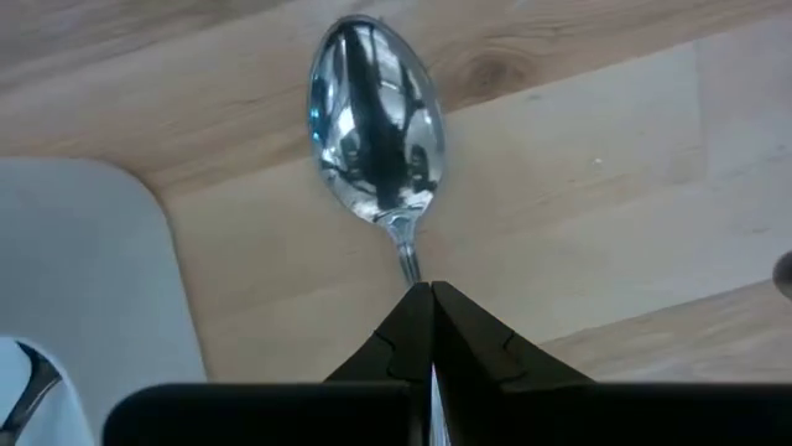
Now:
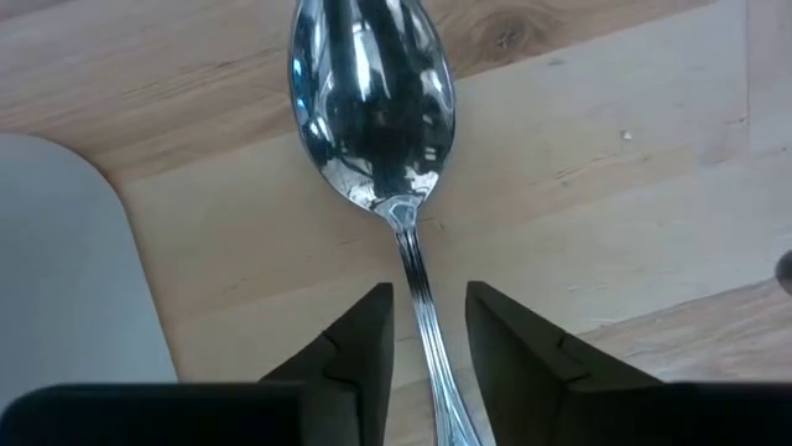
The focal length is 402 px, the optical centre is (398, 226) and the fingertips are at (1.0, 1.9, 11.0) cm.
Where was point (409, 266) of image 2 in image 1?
[407, 271]
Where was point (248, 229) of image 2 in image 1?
[269, 240]
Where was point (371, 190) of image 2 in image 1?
[374, 205]
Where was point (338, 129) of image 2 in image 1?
[346, 157]
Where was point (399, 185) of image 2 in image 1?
[397, 201]
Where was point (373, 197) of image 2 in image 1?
[375, 211]
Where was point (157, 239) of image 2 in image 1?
[193, 247]
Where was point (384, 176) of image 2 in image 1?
[385, 194]
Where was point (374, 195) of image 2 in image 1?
[376, 209]
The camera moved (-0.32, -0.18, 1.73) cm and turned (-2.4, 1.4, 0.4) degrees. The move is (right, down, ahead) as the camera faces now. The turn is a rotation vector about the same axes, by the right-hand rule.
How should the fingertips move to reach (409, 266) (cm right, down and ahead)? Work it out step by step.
Same point in image 1: (407, 271)
Lens distortion: small
Without the rotation = (407, 271) rotated by (2.4, -1.4, -0.4) degrees = (397, 254)
Parallax in x = 397 − 409 = -12 px
Pixels from centre = 397 − 398 = -1 px
Depth = (focal length × move right − pixels from centre × move ahead) / parallax = (402 × (-0.32) − (-1) × 1.73) / (-12) = (-128.64 − (-1.73)) / (-12) = -126.91 / (-12) = 10.6 cm
Right of the camera = (x − centre x) × depth / focal length = (409 − 398) × 10.6 / 402 = 0.3 cm
Down from the camera = (y − centre y) × depth / focal length = (266 − 226) × 10.6 / 402 = 1.1 cm
Offset = (right, down, depth) − fingertips = (0.3, 1.1, 10.6) − (1.0, 1.9, 11.0) = (-0.7, -0.8, -0.4) cm
Between the fingers? yes
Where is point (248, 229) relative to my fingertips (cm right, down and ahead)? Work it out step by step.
Same point in image 1: (269, 240)
Lens distortion: small
Without the rotation = (269, 240) rotated by (2.4, -1.4, -0.4) degrees = (258, 224)
Parallax in x = 258 − 248 = 10 px
Pixels from centre = 258 − 398 = -140 px
Depth = (focal length × move right − pixels from centre × move ahead) / parallax = (402 × (-0.32) − (-140) × 1.73) / 10 = (-128.64 − (-242.2)) / 10 = 113.56 / 10 = 11.4 cm
Right of the camera = (x − centre x) × depth / focal length = (248 − 398) × 11.4 / 402 = -4.3 cm
Down from the camera = (y − centre y) × depth / focal length = (229 − 226) × 11.4 / 402 = 0.1 cm
Offset = (right, down, depth) − fingertips = (-4.3, 0.1, 11.4) − (1.0, 1.9, 11.0) = (-5.3, -1.8, 0.4) cm
Between the fingers? no
